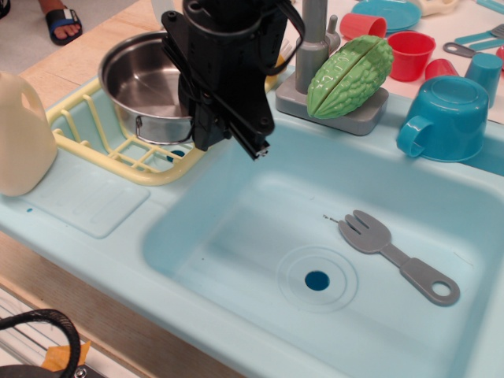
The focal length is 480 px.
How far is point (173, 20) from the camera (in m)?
0.286
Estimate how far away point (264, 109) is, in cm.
26.3
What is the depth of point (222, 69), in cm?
25.2
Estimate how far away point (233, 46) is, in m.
0.243
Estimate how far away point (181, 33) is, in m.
0.281
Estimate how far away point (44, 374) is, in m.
0.266
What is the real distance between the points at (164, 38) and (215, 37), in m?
0.080
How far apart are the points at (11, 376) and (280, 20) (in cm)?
24.4
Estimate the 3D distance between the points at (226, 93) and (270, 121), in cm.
3.0
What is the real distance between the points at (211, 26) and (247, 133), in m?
0.069
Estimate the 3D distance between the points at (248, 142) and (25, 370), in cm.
17.9
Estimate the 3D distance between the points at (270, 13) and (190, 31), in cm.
4.3
